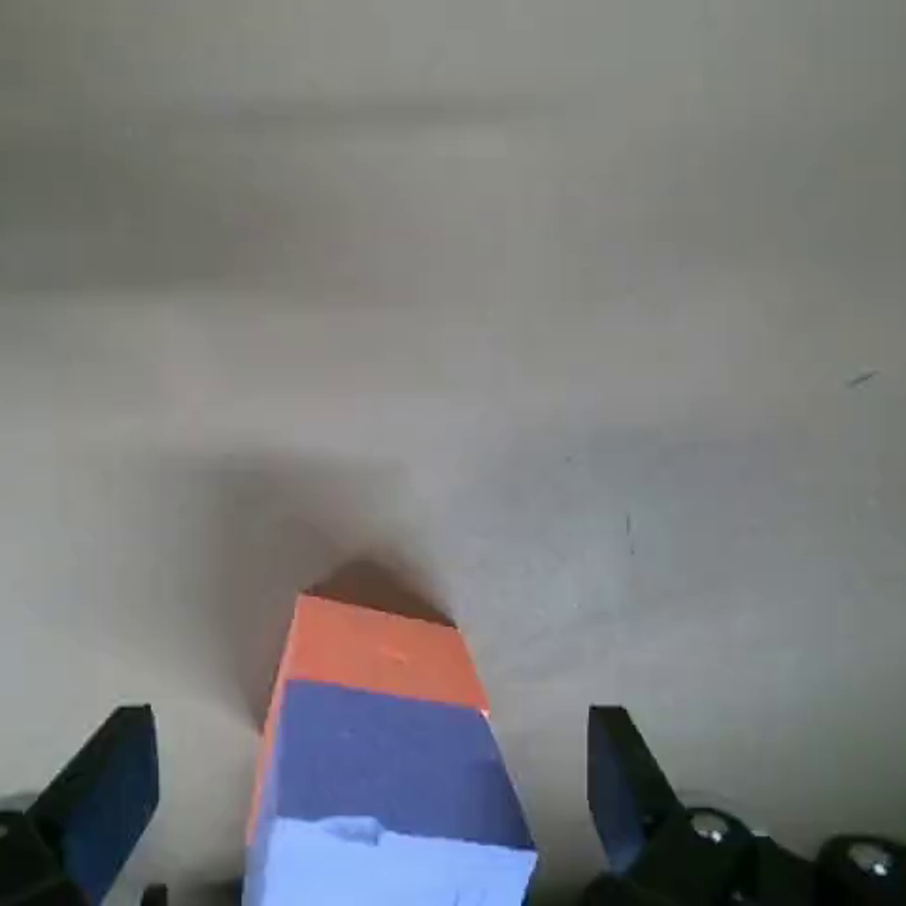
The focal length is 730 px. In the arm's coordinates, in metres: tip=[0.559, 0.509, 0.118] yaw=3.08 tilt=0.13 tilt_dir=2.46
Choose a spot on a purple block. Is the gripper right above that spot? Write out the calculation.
Purple block: pixel (387, 791)
Spot straight below the gripper: (361, 547)
Error right in the image: about 0.001 m
Error up in the image: about -0.020 m
Image right, in the arm's axes = (cos(yaw), sin(yaw)) = (cos(3.08), sin(3.08)) = (-0.998, 0.062)
Image up, in the arm's axes = (-sin(yaw), cos(yaw)) = (-0.062, -0.998)
Move = error right * image right + error up * image up = 0.001 * (-0.998, 0.062) + (-0.020) * (-0.062, -0.998) = (0.000, 0.020) m
New position = tip + move = (0.559, 0.509) + (0.000, 0.020) = (0.559, 0.529) m
Distance to move = sqrt(0.000^2 + 0.020^2) = 0.02000 m
Lined up (within 0.02 m)? 0.02000 >= 0.02, so no
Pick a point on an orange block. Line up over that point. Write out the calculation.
Orange block: pixel (378, 652)
Spot straight below the gripper: (361, 547)
Error right in the image: about 0.003 m
Error up in the image: about -0.021 m
Image right, in the arm's axes = (cos(yaw), sin(yaw)) = (cos(3.08), sin(3.08)) = (-0.998, 0.062)
Image up, in the arm's axes = (-sin(yaw), cos(yaw)) = (-0.062, -0.998)
Move = error right * image right + error up * image up = 0.003 * (-0.998, 0.062) + (-0.021) * (-0.062, -0.998) = (-0.002, 0.021) m
New position = tip + move = (0.559, 0.509) + (-0.002, 0.021) = (0.557, 0.530) m
Distance to move = sqrt((-0.002)^2 + 0.021^2) = 0.021 m
Already lined up (within 0.02 m)? 0.021 >= 0.02, so no
